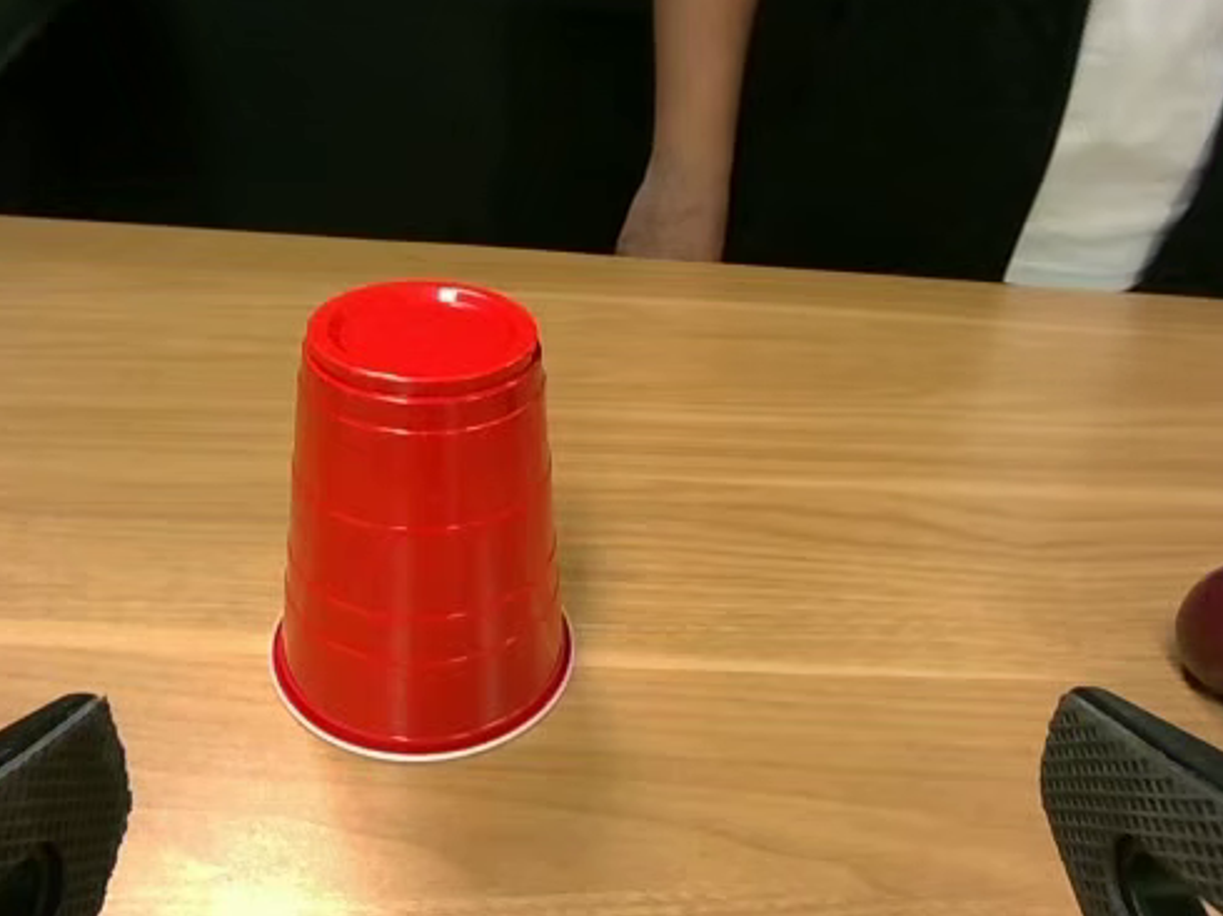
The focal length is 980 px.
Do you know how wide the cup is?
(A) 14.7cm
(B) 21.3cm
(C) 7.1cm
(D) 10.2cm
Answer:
C
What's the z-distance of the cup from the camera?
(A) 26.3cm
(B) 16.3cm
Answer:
A
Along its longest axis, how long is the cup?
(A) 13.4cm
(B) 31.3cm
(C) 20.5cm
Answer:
A
